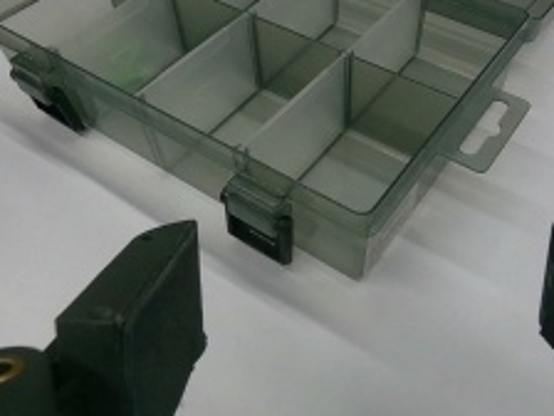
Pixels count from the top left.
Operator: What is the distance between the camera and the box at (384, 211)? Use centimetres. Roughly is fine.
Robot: Approx. 16 cm
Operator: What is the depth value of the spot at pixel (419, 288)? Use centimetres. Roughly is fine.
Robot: Approx. 19 cm
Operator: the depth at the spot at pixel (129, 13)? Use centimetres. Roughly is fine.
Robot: Approx. 24 cm
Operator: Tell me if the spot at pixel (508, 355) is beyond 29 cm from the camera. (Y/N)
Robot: N
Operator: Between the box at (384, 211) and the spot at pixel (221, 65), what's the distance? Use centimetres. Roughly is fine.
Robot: Approx. 10 cm
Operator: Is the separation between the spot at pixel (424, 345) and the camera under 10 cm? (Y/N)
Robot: N
